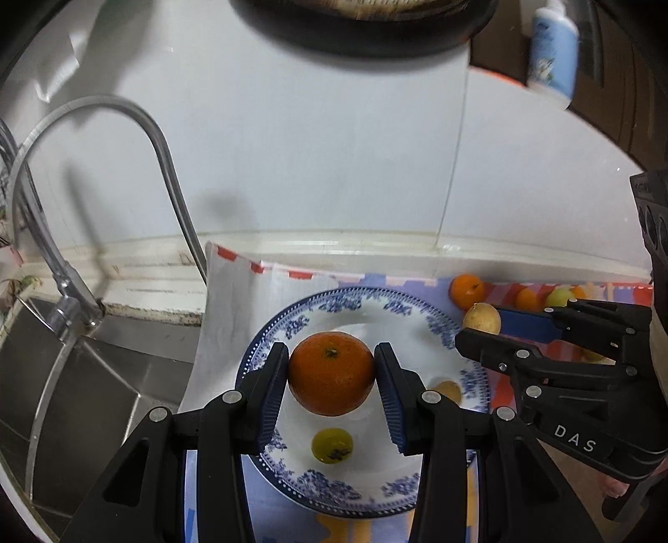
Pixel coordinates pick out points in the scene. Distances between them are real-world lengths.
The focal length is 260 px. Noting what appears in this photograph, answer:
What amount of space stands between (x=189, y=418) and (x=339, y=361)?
61mm

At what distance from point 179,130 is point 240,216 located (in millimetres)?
120

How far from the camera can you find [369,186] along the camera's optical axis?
237mm

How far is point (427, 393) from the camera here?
0.247ft

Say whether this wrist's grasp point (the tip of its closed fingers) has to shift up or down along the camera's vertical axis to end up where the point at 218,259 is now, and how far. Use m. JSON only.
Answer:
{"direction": "up", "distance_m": 0.055}

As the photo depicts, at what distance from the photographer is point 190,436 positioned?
0.060 meters

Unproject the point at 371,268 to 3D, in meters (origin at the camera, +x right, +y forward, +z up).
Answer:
(0.045, 0.287, 0.017)

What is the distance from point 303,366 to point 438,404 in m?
0.054

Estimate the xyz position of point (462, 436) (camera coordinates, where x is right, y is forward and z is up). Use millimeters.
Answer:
(36, 55, -42)

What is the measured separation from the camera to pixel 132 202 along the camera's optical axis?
24.6 cm

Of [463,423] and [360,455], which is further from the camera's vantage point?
[360,455]

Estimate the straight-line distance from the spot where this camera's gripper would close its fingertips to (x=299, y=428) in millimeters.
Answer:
96

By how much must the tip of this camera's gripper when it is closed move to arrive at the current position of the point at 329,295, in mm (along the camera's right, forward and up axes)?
(-1, 139, 23)

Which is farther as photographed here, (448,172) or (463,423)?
(448,172)

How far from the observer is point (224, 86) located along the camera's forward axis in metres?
0.164

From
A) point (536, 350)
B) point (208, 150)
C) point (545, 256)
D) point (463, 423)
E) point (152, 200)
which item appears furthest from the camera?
point (545, 256)

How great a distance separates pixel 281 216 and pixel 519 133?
0.884ft

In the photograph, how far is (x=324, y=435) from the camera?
15.6cm

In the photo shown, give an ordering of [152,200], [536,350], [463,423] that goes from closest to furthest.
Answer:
[463,423] < [536,350] < [152,200]

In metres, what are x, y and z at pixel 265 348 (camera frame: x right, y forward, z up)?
(-0.060, 0.224, -0.059)

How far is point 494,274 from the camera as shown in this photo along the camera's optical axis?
281mm

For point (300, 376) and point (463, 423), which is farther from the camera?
point (300, 376)

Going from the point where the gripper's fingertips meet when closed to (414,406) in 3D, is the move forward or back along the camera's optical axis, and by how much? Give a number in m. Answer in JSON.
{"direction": "back", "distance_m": 0.059}

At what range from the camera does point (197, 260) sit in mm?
184

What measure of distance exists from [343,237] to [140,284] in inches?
11.96

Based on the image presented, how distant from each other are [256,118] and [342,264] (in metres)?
0.178

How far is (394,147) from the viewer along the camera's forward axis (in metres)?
0.205
